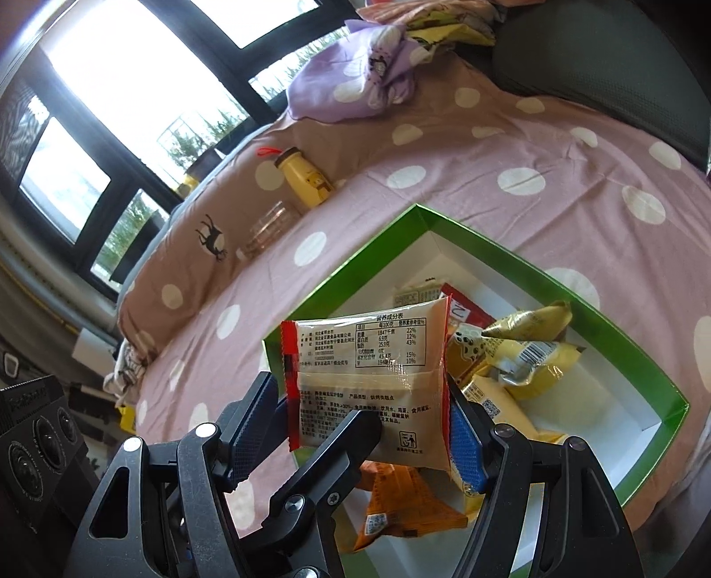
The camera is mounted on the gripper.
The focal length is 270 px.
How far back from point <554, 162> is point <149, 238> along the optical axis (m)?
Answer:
Approx. 0.810 m
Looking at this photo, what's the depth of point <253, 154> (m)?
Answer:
Approx. 0.524 m
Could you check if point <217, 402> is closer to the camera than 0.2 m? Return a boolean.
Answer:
False
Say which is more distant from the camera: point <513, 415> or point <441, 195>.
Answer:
Point <441, 195>
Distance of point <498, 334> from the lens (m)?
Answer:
Approx. 0.160 m
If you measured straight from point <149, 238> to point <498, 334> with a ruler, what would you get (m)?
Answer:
Approx. 1.501 m
